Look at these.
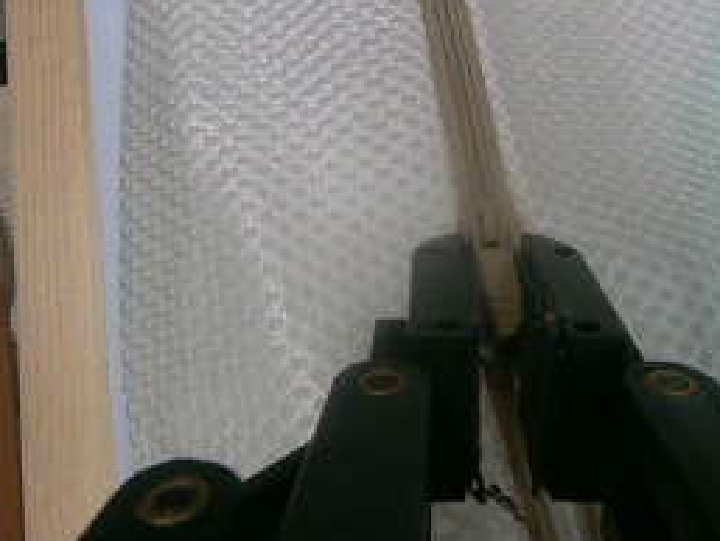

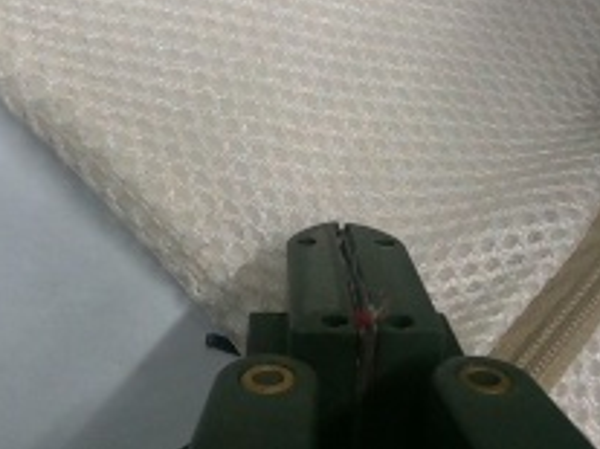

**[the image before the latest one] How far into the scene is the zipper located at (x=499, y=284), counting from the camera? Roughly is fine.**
about 10 centimetres

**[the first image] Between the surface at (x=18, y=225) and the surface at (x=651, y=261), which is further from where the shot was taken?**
the surface at (x=18, y=225)

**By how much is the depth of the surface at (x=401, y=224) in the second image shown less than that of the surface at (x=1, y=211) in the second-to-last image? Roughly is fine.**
10 centimetres

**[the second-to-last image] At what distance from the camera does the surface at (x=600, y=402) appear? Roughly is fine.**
about 7 centimetres

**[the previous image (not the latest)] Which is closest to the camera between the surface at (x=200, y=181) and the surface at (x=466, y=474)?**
the surface at (x=466, y=474)

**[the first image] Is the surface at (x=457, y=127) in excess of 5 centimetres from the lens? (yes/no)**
yes

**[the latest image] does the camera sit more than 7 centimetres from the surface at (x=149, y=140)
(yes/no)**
yes

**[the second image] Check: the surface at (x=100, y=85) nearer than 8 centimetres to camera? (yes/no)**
no

